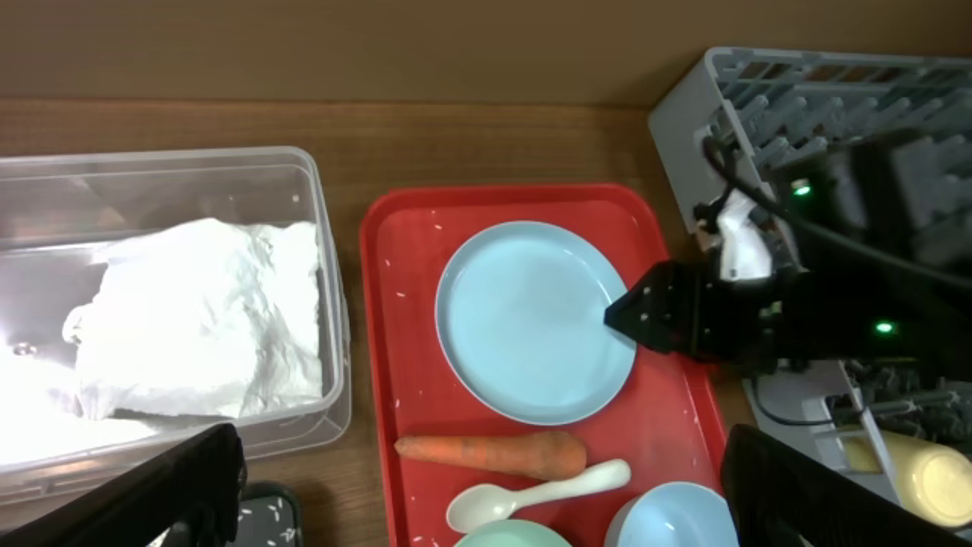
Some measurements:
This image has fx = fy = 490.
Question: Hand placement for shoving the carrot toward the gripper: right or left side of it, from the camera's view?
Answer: Right.

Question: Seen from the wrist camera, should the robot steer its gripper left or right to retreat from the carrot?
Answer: Left.

